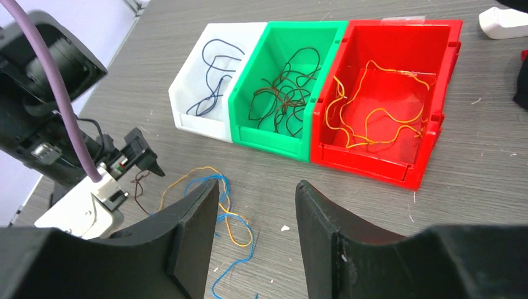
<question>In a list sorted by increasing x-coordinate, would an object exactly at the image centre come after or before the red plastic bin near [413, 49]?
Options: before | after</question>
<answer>before</answer>
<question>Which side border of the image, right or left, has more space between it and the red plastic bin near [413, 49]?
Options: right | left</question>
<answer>left</answer>
